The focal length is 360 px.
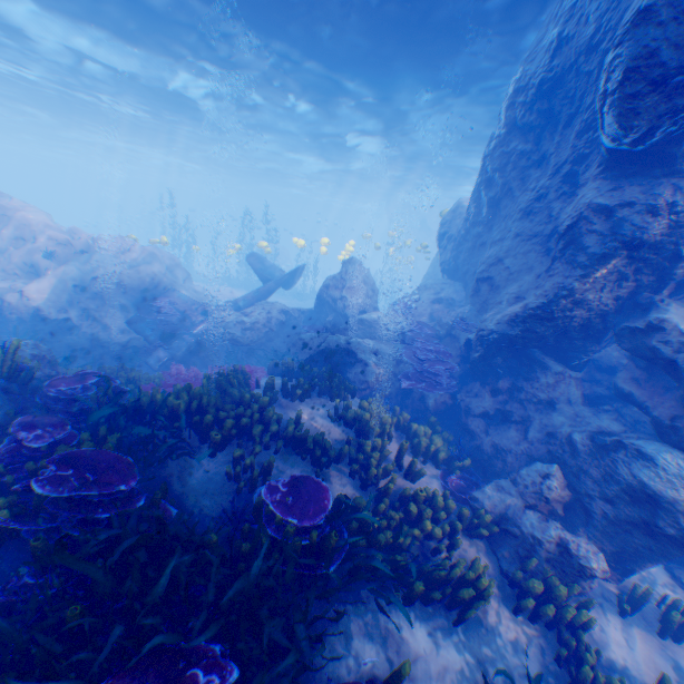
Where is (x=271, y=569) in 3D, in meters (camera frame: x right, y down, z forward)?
(-0.96, 3.10, 4.81)

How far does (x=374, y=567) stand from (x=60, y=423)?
537 centimetres

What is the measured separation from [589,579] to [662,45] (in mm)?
8536

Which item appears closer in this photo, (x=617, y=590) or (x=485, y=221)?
(x=617, y=590)

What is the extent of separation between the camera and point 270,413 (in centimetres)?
731

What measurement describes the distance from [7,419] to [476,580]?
8.02 m

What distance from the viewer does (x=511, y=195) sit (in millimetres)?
10953

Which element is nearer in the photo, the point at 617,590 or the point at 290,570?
the point at 290,570

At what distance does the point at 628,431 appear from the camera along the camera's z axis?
7011 millimetres

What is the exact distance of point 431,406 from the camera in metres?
10.1

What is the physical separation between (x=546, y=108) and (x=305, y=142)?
21.8 meters

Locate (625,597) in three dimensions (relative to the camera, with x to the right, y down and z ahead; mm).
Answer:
(5138, 4637, 6448)

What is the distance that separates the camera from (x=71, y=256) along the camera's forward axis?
16.6 metres

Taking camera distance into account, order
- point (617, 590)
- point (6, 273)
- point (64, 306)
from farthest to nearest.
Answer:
1. point (6, 273)
2. point (64, 306)
3. point (617, 590)

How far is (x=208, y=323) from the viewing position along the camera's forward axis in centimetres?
1570

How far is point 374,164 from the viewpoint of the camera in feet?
102

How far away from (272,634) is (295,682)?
574mm

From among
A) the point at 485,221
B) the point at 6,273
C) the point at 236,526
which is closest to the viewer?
the point at 236,526

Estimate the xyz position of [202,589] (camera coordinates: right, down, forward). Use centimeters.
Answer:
(-170, 301, 429)

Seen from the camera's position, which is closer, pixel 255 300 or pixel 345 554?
pixel 345 554

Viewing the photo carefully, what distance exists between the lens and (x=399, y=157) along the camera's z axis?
27.8 metres

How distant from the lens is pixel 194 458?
6.38 meters

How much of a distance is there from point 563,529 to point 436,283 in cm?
1184
